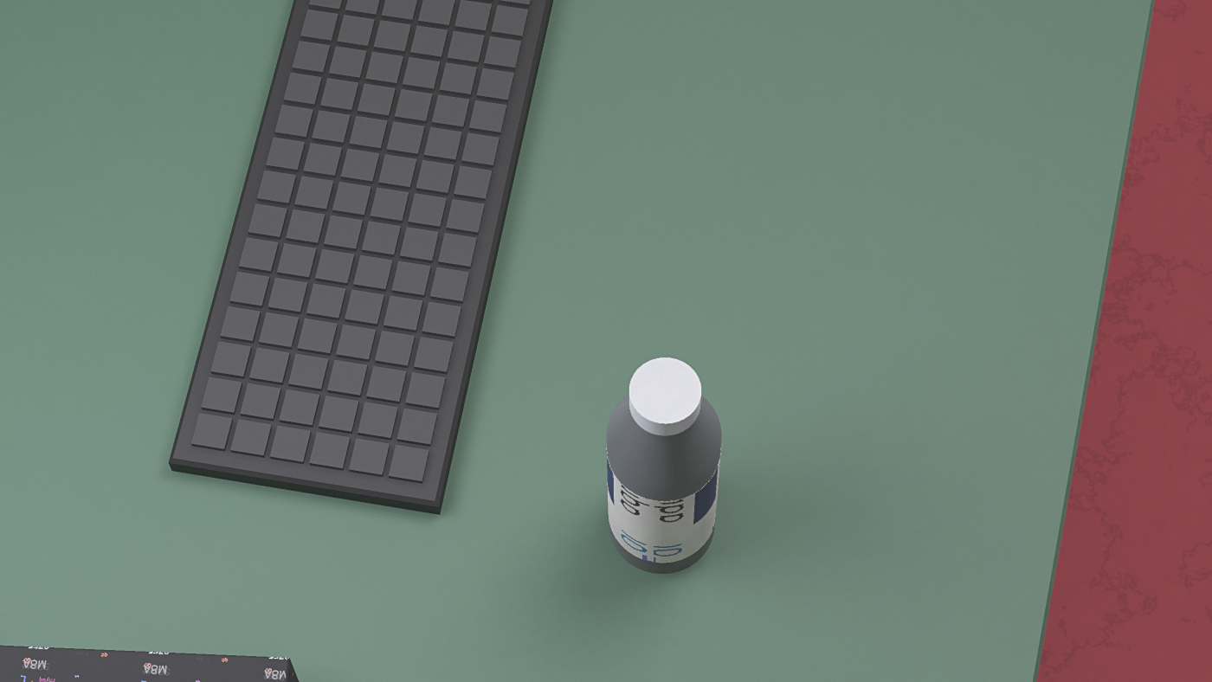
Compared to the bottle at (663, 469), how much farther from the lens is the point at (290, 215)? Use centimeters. 17cm
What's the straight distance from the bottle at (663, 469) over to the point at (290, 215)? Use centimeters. 27cm
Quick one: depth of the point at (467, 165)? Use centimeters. 127cm
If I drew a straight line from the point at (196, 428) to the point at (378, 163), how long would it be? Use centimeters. 17cm
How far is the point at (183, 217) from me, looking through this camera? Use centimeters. 128cm
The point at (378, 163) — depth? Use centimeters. 128cm
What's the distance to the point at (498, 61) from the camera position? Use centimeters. 130cm
